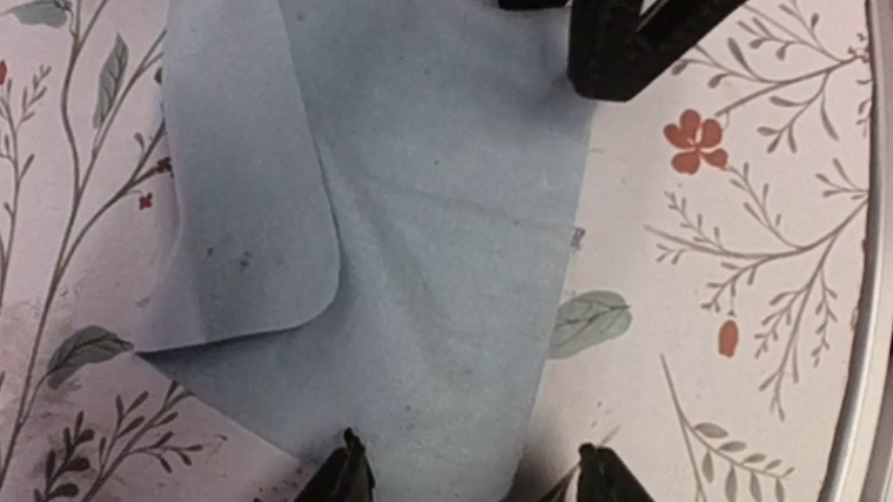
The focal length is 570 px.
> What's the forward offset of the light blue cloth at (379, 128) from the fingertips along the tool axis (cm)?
6.0
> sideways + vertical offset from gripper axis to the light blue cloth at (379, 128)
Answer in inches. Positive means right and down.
(-0.9, -1.7)
